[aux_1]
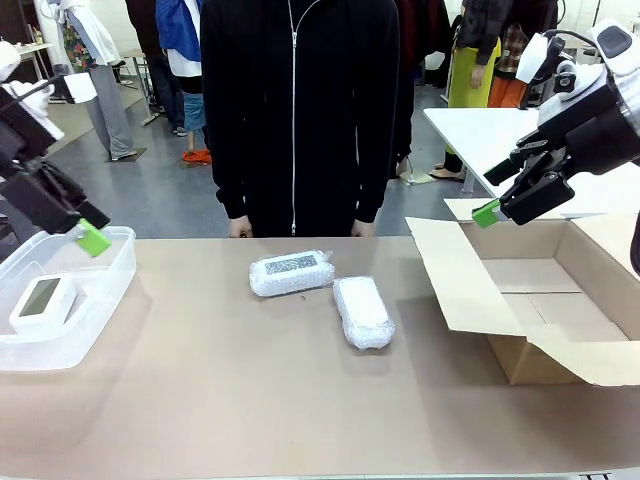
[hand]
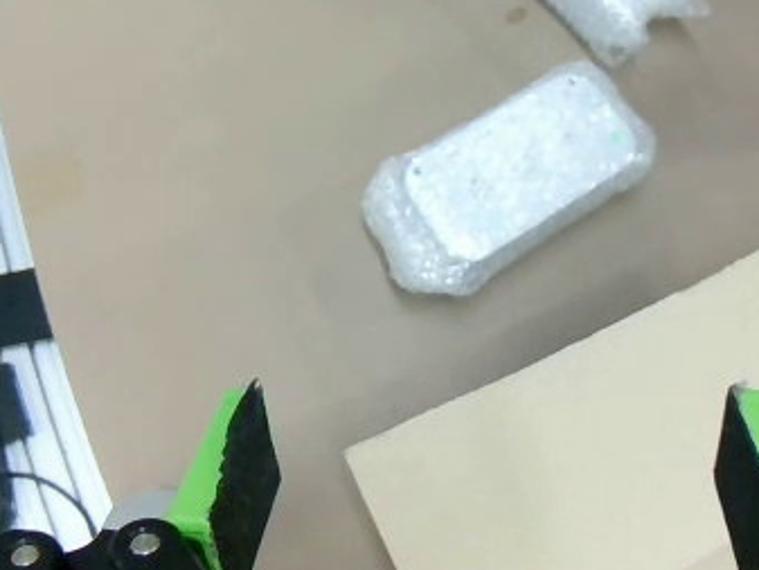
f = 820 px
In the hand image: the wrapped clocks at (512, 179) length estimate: 17.3 centimeters
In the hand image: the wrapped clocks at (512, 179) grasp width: 8.0 centimeters
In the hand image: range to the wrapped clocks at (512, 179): 45.8 centimeters
